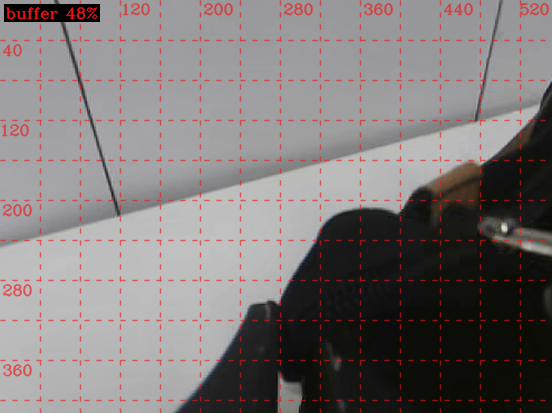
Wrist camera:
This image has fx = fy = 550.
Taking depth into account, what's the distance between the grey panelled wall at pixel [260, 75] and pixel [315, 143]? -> 106 mm
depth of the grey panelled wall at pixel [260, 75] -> 487 mm
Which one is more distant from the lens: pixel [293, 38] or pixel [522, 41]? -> pixel [522, 41]
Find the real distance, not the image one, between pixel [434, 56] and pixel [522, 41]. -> 110 mm
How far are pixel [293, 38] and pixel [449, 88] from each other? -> 208 mm
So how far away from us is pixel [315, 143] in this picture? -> 563 mm
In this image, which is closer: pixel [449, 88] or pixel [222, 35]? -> pixel [222, 35]
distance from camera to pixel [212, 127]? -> 499 mm
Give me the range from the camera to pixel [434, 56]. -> 557 mm
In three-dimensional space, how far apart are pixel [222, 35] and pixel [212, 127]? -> 85 mm
